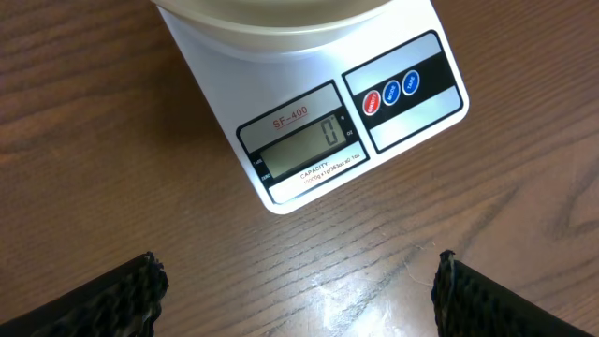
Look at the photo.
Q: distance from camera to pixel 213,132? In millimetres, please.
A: Approximately 202 millimetres.
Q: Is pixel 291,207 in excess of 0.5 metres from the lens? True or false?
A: false
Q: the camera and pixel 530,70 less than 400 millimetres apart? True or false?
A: true
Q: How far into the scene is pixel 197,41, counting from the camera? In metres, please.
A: Approximately 0.179 metres.
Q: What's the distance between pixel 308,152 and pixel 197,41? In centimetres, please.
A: Roughly 9.3 centimetres in a straight line.
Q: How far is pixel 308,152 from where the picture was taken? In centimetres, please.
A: 19.1 centimetres from the camera.
